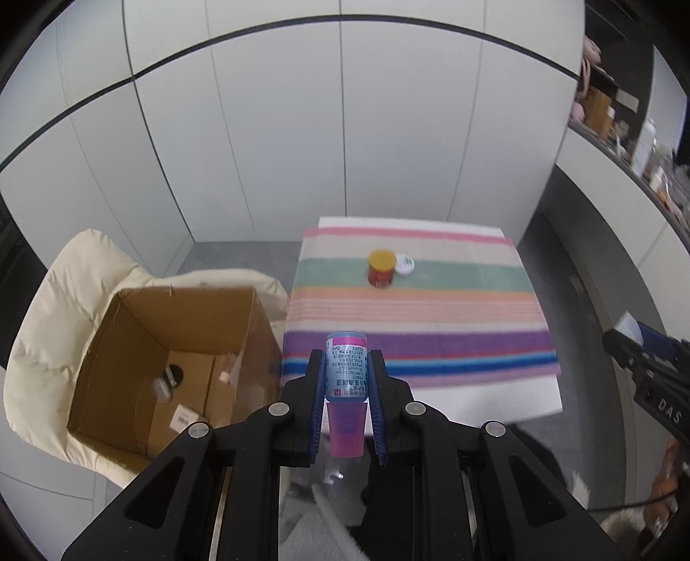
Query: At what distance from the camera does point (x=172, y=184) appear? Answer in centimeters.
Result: about 103cm
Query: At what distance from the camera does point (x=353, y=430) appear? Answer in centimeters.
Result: about 11cm
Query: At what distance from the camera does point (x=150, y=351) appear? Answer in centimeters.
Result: about 43cm
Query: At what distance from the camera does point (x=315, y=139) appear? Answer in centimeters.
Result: about 86cm
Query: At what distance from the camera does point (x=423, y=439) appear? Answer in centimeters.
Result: about 6cm
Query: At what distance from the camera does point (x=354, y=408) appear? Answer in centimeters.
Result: about 11cm
